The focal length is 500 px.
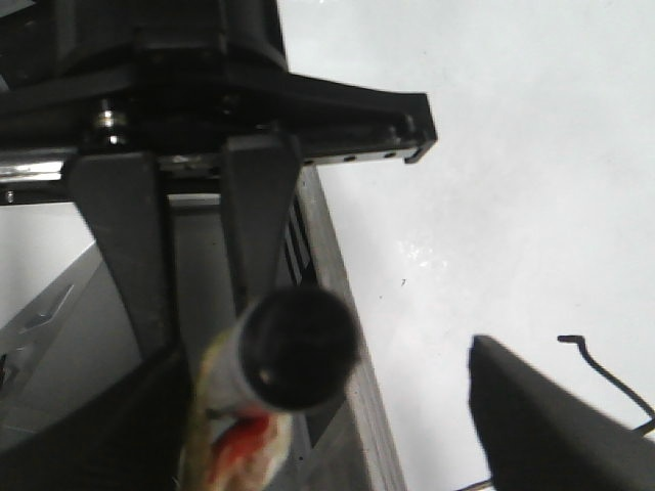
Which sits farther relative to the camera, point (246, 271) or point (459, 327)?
point (459, 327)

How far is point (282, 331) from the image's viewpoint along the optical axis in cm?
7.6

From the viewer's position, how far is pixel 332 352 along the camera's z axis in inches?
3.03

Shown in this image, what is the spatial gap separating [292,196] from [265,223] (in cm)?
1.2

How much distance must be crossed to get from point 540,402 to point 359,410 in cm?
21.0

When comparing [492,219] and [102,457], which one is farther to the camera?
[492,219]

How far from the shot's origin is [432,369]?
28.1 centimetres

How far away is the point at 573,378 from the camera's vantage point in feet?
0.805

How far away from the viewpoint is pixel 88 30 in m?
0.133

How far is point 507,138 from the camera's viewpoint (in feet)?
1.034

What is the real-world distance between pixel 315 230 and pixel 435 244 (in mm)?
86

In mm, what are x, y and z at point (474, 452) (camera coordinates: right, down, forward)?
(72, 110, 255)

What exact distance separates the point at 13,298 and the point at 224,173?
1.082 feet

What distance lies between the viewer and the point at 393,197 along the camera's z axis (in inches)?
13.46

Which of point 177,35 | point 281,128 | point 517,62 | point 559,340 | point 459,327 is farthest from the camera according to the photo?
point 517,62

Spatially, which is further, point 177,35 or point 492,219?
point 492,219

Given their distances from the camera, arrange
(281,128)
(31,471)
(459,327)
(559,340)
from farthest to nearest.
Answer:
(459,327)
(559,340)
(281,128)
(31,471)

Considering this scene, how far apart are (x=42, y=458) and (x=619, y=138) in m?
0.302

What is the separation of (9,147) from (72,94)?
1.06 inches

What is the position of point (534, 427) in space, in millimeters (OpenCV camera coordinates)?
(35, 33, 87)

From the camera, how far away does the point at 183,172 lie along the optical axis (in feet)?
0.495

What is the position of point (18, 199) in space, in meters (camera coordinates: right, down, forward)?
(-0.101, -0.011, 0.163)

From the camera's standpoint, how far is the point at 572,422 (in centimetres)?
8.1
